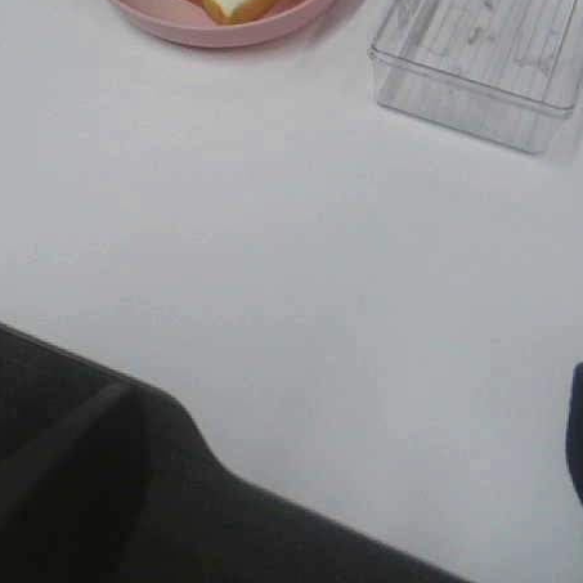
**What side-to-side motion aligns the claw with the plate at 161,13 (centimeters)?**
12.7 centimeters to the left

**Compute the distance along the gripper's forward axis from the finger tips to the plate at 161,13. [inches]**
16.1 inches

